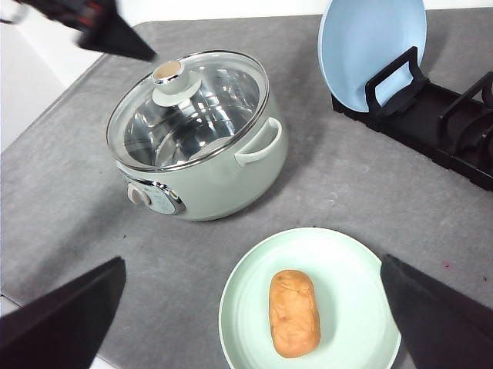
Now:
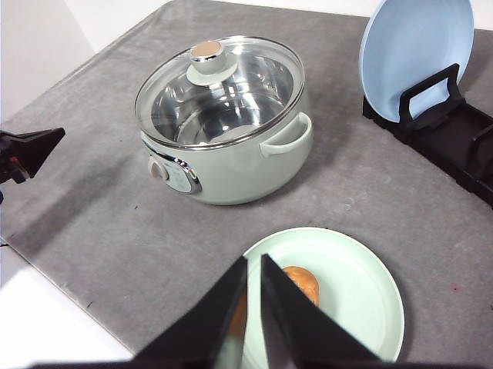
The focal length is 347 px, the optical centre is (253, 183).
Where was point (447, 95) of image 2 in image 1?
[411, 78]
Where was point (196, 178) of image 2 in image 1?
[177, 198]
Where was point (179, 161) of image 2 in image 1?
[158, 183]
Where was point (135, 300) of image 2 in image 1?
[136, 329]
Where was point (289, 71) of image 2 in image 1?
[253, 79]
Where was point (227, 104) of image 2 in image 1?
[200, 120]
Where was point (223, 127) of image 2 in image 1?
[200, 144]
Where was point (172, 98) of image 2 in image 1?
[143, 124]
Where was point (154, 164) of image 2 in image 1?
[134, 191]
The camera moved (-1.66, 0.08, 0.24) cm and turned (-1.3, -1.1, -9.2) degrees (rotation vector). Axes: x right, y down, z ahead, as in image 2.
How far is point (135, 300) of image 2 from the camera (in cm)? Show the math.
Match in image 1: (136, 329)
Lens distortion: small
Corrected for the turn = (136, 329) rotated by (1.3, 1.1, 9.2) degrees = (123, 299)
Disparity in x = 123 − 135 = -12 px
Pixels from centre = 123 − 253 = -130 px
Depth = (focal length × move right − pixels from centre × move ahead) ÷ disparity = (347 × (-1.66) − (-130) × 0.24) ÷ (-12) = (-576.02 − (-31.2)) ÷ (-12) = -544.82 ÷ (-12) = 45.4 cm
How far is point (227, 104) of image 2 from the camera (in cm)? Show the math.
Match in image 1: (200, 120)
Lens distortion: small
Corrected for the turn = (200, 120) rotated by (1.3, 1.1, 9.2) degrees = (218, 105)
Disparity in x = 218 − 227 = -9 px, too small to triangulate
Depth ≈ 58.0 cm
